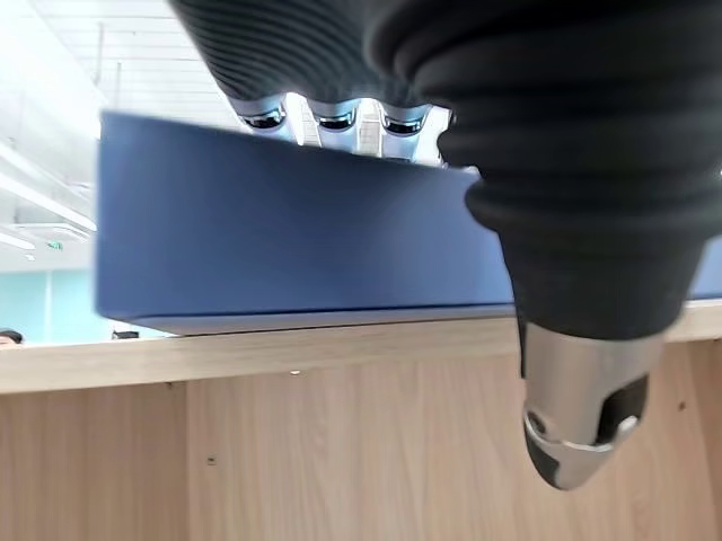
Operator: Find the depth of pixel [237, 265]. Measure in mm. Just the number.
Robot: 89
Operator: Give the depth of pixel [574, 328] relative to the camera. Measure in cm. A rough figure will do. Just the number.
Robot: 6
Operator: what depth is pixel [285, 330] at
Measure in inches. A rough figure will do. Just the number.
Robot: 6
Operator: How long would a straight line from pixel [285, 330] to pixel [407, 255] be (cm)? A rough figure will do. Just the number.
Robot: 6
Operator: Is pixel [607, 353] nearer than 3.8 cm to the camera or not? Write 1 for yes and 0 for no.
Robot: 0
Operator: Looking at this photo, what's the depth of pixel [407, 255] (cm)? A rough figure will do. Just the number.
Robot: 11
